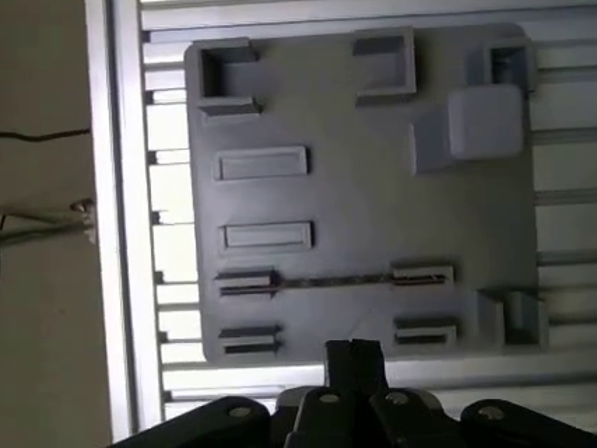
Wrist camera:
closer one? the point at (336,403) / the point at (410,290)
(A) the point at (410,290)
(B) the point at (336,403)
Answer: B
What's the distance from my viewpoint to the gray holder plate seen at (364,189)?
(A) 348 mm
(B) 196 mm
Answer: A
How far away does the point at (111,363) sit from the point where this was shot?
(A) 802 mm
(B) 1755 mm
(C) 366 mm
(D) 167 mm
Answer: C
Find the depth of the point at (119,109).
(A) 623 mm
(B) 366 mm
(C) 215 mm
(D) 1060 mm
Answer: B
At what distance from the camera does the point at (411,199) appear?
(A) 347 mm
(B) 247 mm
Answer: A
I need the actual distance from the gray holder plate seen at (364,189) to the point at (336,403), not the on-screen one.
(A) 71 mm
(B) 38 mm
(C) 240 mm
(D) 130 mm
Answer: C
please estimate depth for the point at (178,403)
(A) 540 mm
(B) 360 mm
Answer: B
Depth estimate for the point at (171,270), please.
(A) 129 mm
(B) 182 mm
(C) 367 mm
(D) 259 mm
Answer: C
